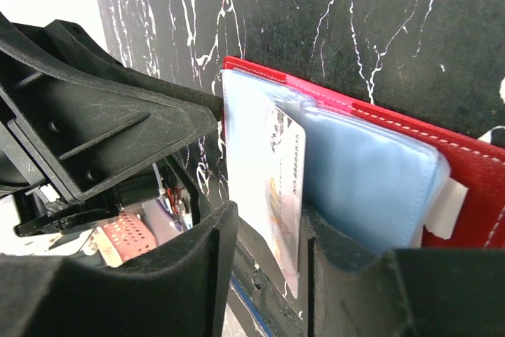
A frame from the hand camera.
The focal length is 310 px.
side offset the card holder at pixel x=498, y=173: 6.4 cm right.
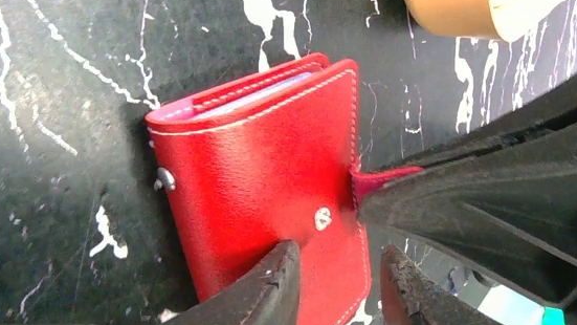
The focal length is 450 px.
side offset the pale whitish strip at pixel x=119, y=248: 5.8 cm left.
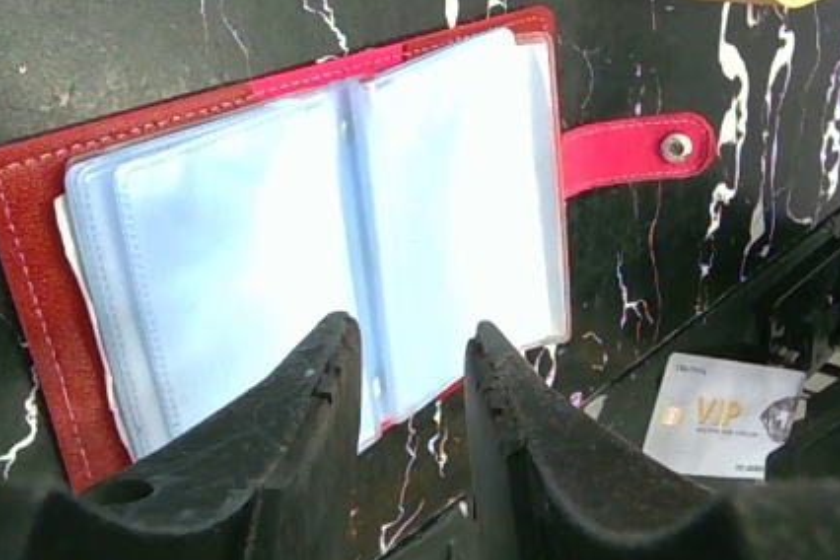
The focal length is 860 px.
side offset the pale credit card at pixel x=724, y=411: 13.7 cm right.
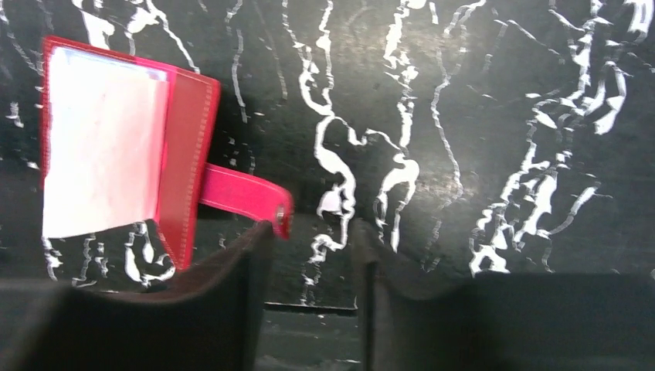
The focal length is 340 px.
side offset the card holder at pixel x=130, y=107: 10.2 cm left.
